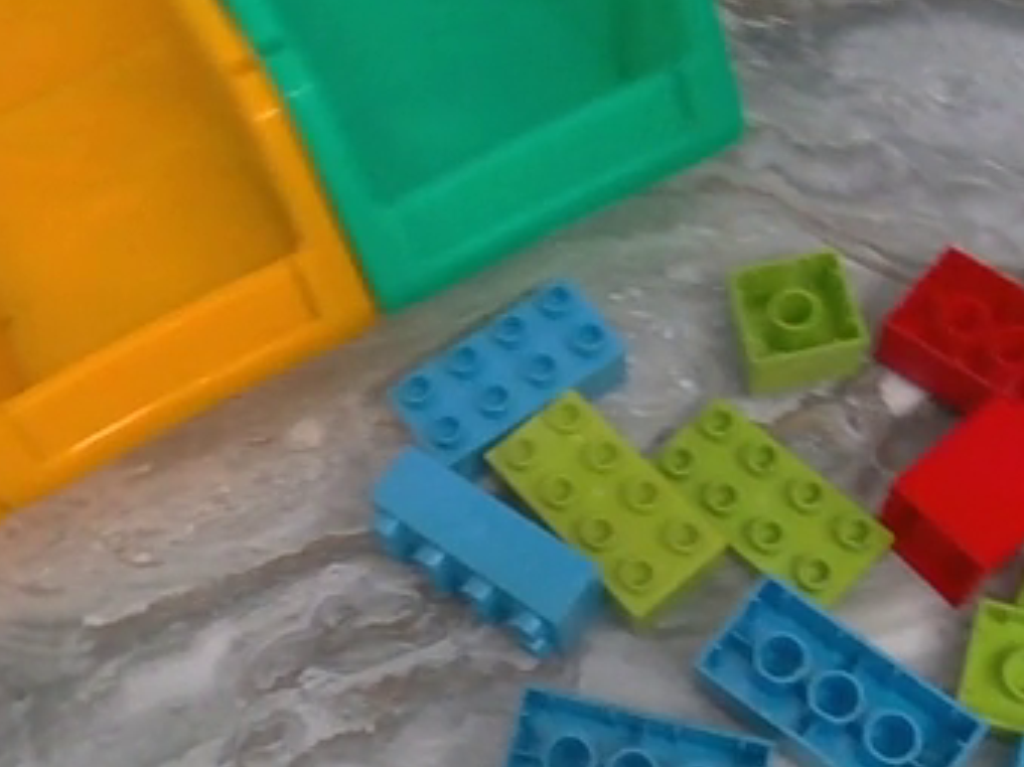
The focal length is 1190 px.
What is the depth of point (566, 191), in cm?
34.4
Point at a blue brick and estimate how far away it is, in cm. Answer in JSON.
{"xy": [853, 717], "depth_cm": 28.8}
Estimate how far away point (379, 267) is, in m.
0.33
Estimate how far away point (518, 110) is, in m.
0.39
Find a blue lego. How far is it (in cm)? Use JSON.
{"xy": [551, 348], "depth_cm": 34.0}
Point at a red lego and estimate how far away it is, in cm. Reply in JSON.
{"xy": [992, 484], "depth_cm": 29.4}
